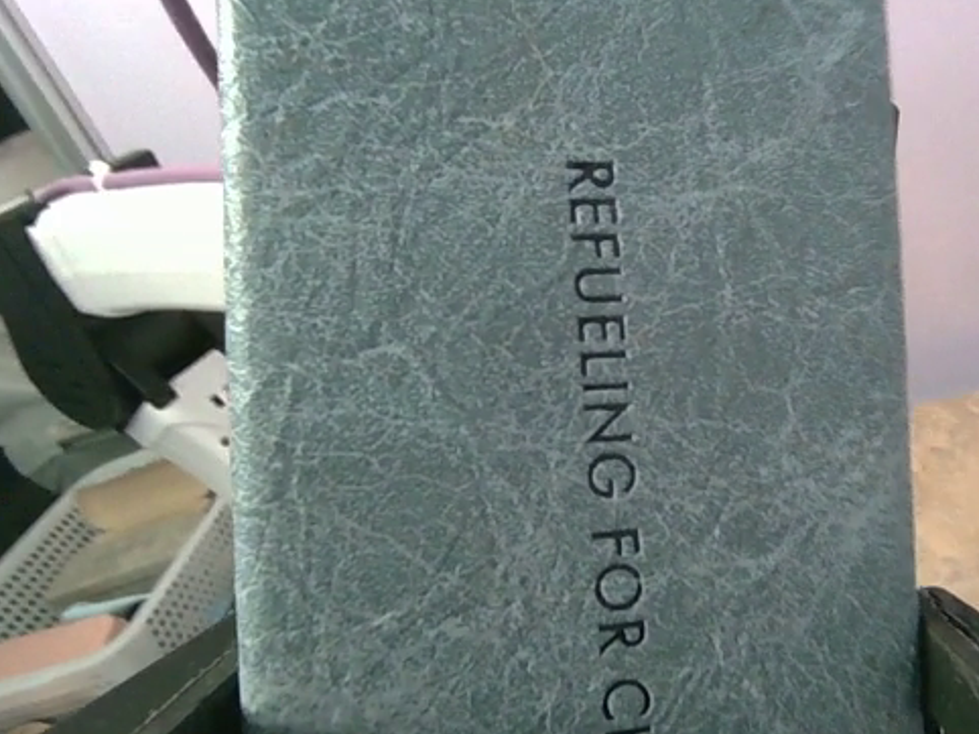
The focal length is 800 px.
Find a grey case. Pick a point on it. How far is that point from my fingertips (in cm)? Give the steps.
Where the fingertips would meet: pixel (611, 630), depth ~ 9.6 cm
Grey case: pixel (575, 515), depth ~ 7.9 cm
Ahead = object depth - fingertip depth = 7.9 - 9.6 = -1.7 cm
Right of the fingertips ~ -0.4 cm
Down from the fingertips ~ -1.7 cm
Total distance = sqrt(ahead**2 + right**2 + down**2) = sqrt((-1.7)**2 + (-0.4)**2 + (-1.7)**2) = 2.4 cm
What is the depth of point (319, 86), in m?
0.08
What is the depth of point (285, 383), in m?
0.07
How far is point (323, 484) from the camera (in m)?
0.07
